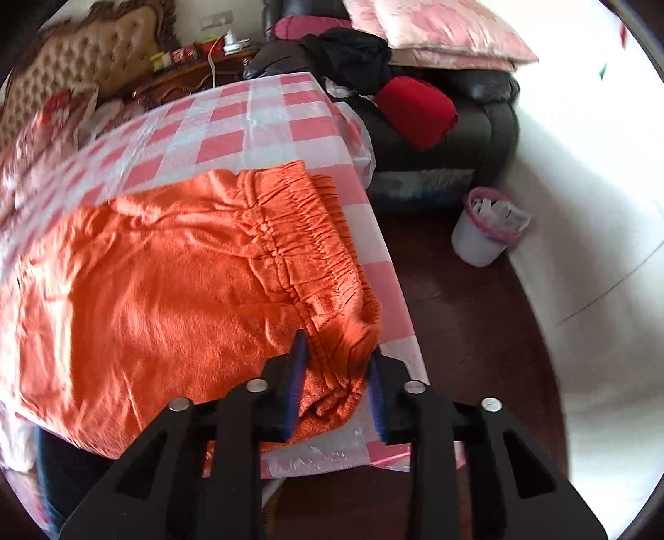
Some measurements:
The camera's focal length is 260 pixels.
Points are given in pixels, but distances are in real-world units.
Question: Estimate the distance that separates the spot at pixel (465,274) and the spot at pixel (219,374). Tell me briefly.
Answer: roughly 93.0 centimeters

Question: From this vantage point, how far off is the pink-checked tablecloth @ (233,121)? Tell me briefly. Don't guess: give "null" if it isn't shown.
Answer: Roughly 28.4 centimeters.

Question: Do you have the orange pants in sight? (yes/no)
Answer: yes

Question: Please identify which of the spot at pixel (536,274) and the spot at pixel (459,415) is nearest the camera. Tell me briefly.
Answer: It looks like the spot at pixel (459,415) is nearer.

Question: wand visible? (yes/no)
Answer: no

